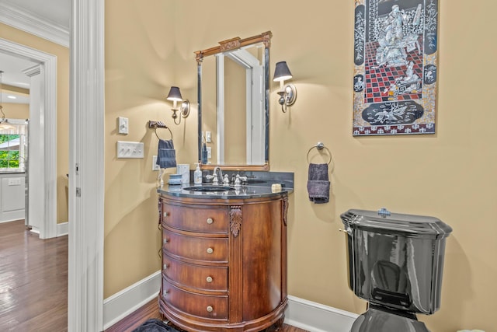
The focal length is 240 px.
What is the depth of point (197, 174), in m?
2.14
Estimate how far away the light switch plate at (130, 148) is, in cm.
187.1
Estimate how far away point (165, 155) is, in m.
1.96
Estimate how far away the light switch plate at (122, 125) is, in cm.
180.7
